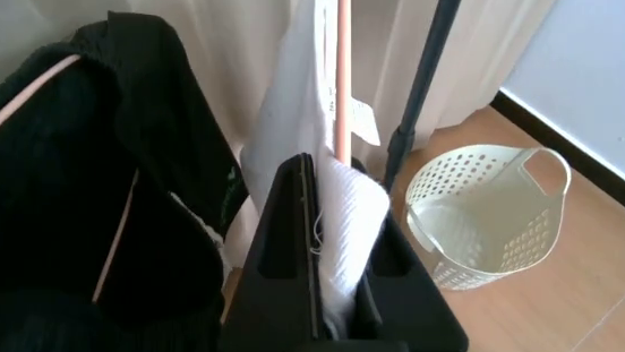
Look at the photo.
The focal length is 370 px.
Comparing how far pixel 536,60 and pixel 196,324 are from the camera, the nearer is pixel 196,324.
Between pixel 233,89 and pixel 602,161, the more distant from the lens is pixel 602,161.
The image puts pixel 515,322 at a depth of 113.0 centimeters.
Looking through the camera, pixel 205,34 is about 52.7 centimeters away.
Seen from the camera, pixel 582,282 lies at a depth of 118.7 centimeters.
